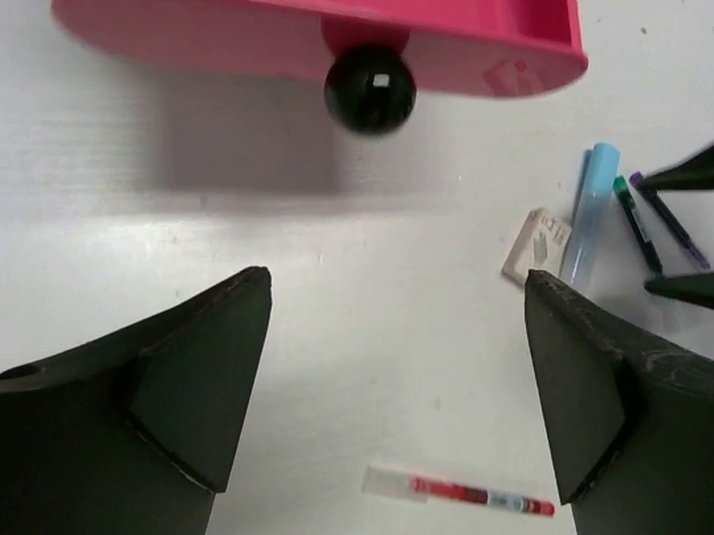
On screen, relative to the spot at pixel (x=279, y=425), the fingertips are higher.
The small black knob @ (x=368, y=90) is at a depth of 16.6 centimeters.
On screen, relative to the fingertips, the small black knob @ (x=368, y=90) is higher.
